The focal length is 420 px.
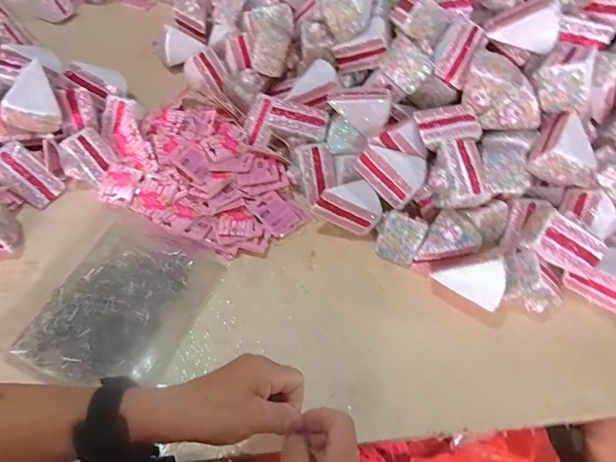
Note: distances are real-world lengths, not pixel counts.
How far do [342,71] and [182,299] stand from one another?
17.63 inches

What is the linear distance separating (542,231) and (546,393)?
0.647ft

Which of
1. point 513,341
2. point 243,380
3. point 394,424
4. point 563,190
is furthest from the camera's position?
point 563,190

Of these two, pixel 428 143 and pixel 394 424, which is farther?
pixel 428 143

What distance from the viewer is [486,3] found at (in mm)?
656

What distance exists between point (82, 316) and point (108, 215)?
0.15m

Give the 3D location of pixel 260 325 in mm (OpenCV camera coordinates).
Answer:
(-61, 122, 540)

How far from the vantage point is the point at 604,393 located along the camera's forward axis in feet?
1.73

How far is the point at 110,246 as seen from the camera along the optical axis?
569 millimetres

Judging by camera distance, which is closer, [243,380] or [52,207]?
[243,380]

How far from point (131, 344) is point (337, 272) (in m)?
0.28

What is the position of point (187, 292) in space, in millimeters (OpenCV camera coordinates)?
(-156, 80, 539)

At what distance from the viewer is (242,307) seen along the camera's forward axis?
1.800 ft

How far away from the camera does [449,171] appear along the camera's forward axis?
0.55 m

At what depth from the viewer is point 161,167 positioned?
0.61m

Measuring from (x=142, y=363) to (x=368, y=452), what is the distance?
351mm

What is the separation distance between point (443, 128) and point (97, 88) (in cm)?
53.2

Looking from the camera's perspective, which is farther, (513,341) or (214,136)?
(214,136)

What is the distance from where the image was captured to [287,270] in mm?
573

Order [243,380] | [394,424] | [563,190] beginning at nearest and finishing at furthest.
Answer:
[243,380] < [394,424] < [563,190]

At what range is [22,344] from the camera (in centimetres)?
49.5

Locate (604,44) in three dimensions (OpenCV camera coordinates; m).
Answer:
(0.426, -0.268, 0.610)

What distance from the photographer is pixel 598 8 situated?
63.9cm
